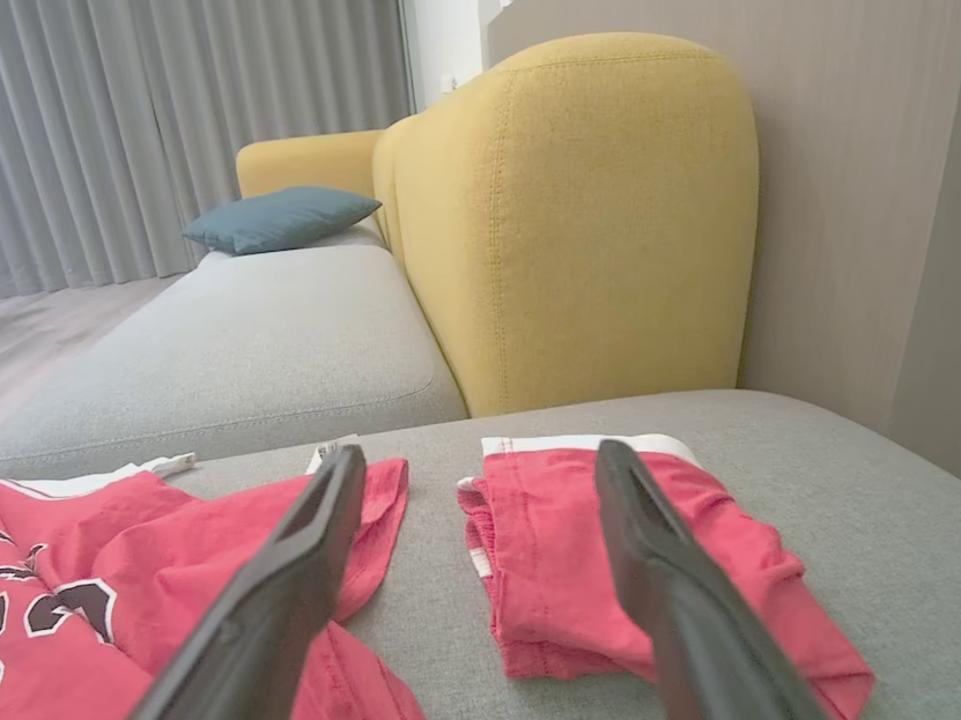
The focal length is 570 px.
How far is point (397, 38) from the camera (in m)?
3.21
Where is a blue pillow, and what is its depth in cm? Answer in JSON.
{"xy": [279, 221], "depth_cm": 160.2}
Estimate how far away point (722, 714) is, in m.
0.06
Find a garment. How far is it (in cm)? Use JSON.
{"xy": [567, 633], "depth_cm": 20.8}
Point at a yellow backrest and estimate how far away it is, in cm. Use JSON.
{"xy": [577, 177], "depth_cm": 52.2}
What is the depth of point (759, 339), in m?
0.64
